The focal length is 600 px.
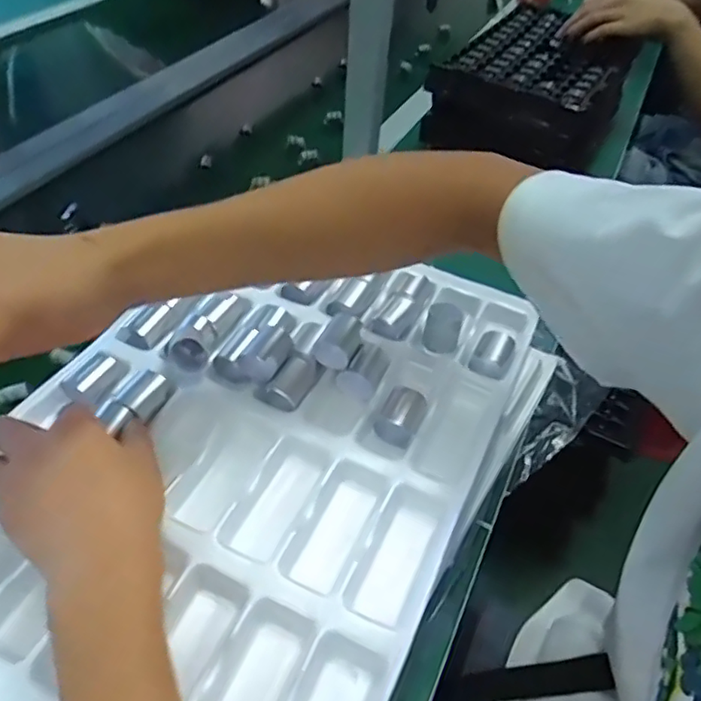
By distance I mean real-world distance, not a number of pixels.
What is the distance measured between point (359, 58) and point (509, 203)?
0.480 metres

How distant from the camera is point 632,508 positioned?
3.350 feet

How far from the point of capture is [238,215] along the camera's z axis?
357 mm

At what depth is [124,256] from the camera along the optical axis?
0.318 meters

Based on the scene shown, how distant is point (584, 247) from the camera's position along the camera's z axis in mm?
343

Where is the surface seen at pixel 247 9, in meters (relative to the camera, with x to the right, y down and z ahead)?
(-0.274, -0.903, 1.591)

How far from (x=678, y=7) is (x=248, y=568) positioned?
0.860 metres

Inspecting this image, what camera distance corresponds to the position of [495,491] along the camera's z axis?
464 millimetres

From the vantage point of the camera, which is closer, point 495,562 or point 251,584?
point 251,584

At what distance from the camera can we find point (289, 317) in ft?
1.681

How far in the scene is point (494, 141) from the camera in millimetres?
757

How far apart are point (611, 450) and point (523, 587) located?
1.048ft

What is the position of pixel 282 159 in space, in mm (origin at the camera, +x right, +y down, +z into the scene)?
(-106, -299, 940)

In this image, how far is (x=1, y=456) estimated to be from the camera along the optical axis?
0.357m

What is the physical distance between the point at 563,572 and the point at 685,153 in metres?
0.776

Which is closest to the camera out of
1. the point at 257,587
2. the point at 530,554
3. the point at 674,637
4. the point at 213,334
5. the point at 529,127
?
the point at 674,637

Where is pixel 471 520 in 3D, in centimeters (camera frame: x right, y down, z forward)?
(8.8, 12.5, 43.9)

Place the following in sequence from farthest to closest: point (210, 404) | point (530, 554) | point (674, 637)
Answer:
point (530, 554), point (210, 404), point (674, 637)

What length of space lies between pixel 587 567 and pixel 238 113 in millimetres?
1042

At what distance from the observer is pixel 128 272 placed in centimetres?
32.4

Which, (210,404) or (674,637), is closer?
(674,637)

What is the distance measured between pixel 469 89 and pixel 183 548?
59.9 centimetres

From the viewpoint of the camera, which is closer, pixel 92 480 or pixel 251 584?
pixel 92 480
